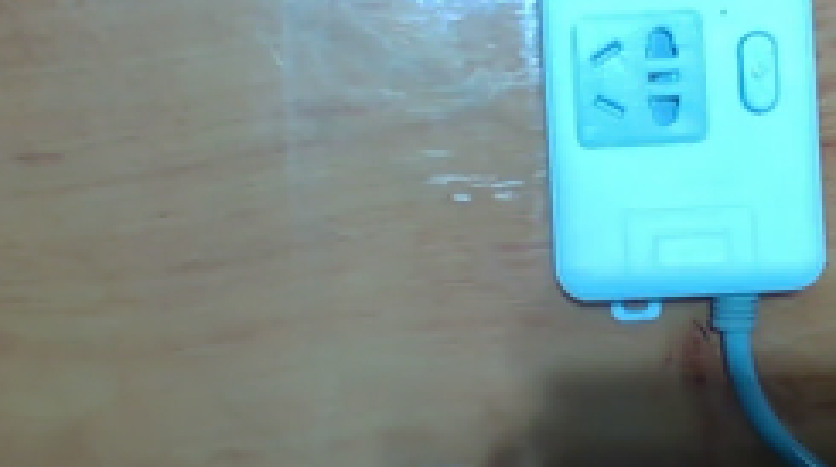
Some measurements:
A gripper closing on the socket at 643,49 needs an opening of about 3.2 centimeters.
